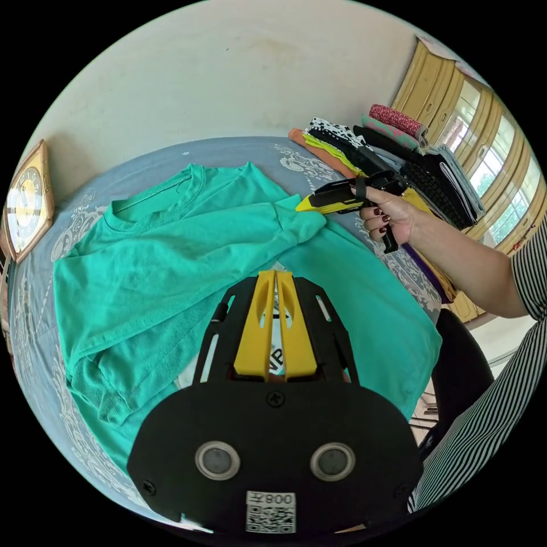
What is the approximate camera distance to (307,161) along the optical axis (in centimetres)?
59.2

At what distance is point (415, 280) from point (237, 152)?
774 mm

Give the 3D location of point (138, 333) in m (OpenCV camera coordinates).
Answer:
(-0.213, 0.085, 0.188)

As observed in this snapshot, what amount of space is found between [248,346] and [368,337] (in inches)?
10.82

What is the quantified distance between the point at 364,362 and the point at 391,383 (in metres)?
0.085

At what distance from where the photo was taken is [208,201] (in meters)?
0.341

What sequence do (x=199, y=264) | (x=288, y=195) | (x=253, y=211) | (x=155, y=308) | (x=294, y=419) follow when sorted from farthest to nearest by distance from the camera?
1. (x=288, y=195)
2. (x=253, y=211)
3. (x=199, y=264)
4. (x=155, y=308)
5. (x=294, y=419)

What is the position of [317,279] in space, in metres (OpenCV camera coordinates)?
(0.080, 0.001, 0.295)

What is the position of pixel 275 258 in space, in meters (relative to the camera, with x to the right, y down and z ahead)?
(0.001, -0.037, 0.298)

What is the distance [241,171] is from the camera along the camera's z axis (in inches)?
16.68

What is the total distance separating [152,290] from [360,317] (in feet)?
1.226

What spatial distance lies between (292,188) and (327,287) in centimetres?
33.4

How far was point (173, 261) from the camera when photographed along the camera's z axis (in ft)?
0.836

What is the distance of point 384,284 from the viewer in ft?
1.054

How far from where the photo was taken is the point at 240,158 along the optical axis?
18.97 inches

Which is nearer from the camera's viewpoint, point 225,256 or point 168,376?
point 168,376

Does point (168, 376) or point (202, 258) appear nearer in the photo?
point (168, 376)

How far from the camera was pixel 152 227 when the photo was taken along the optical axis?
0.908ft

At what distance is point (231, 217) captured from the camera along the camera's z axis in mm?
316

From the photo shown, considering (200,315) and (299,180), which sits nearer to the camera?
(200,315)

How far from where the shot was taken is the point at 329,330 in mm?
77

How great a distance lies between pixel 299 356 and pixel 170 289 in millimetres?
249

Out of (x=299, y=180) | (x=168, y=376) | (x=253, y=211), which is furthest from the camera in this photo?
(x=299, y=180)
